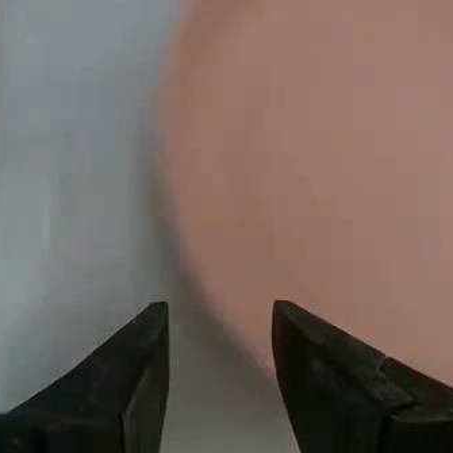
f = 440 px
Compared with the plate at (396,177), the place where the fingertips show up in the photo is lower.
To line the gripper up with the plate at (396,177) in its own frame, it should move 2.5 inches right and 1.0 inches up.
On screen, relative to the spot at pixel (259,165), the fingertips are lower.
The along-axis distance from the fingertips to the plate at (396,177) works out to 2.2 inches.
